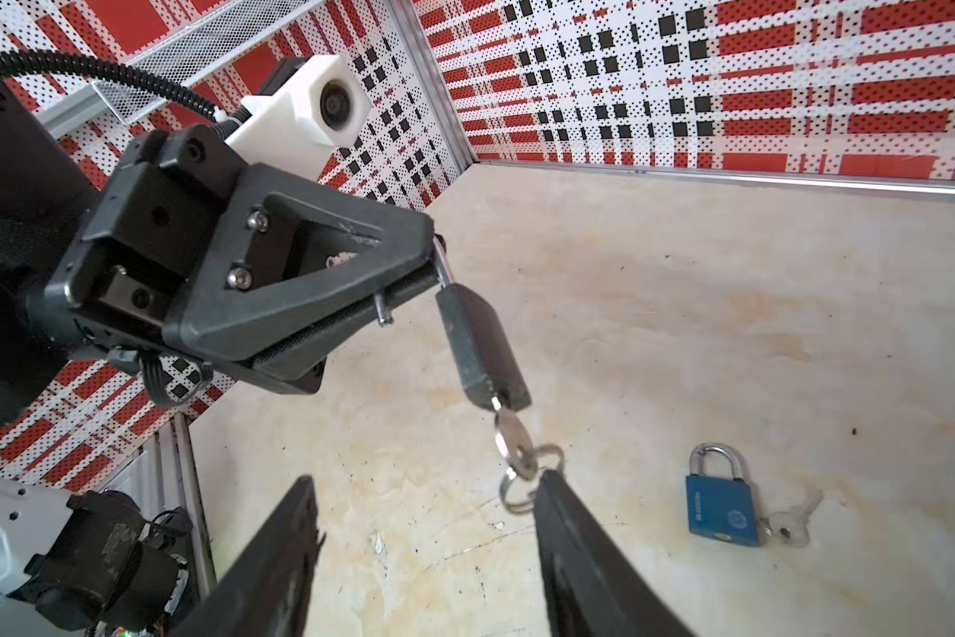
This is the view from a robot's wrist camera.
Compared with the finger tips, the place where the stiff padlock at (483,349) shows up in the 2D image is higher.
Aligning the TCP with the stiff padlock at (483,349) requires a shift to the right.
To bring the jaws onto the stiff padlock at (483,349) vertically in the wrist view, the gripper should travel 2.7 cm up.
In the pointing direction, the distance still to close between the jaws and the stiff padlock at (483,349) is 1.9 cm.
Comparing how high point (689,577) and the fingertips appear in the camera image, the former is lower.
